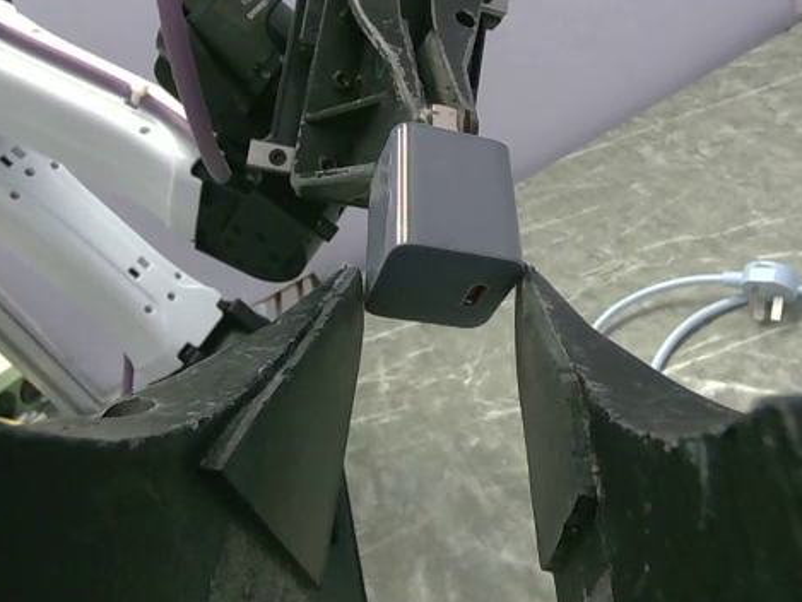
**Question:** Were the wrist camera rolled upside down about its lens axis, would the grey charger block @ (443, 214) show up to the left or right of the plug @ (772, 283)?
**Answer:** right

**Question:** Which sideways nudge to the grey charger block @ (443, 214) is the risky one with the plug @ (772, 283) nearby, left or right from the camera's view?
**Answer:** right

